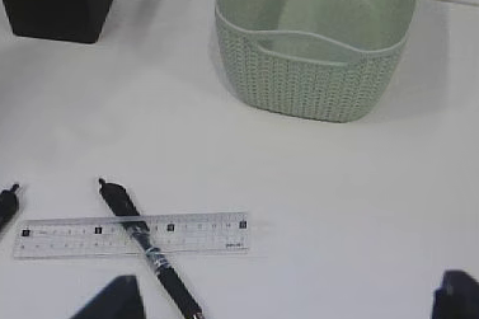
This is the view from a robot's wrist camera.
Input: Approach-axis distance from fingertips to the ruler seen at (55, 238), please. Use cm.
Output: 27.7 cm
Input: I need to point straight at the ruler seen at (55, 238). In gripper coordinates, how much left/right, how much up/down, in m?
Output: 0.154 m left, 0.156 m down
